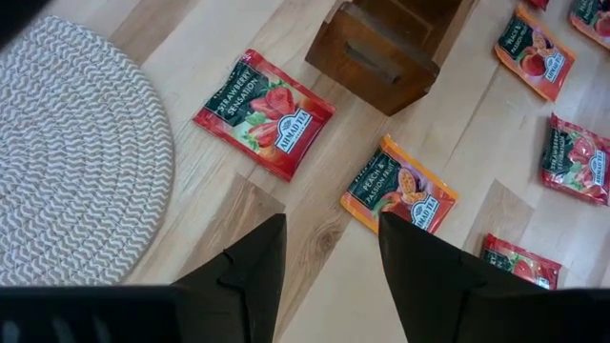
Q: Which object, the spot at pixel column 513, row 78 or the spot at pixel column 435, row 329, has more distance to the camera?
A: Of the spot at pixel column 513, row 78 and the spot at pixel column 435, row 329, the more distant from the viewpoint is the spot at pixel column 513, row 78.
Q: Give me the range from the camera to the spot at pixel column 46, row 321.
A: The image puts the spot at pixel column 46, row 321 at a depth of 36 millimetres.
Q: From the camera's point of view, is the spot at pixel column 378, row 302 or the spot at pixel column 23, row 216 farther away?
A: Between the spot at pixel column 23, row 216 and the spot at pixel column 378, row 302, the one lying at greater depth is the spot at pixel column 378, row 302.
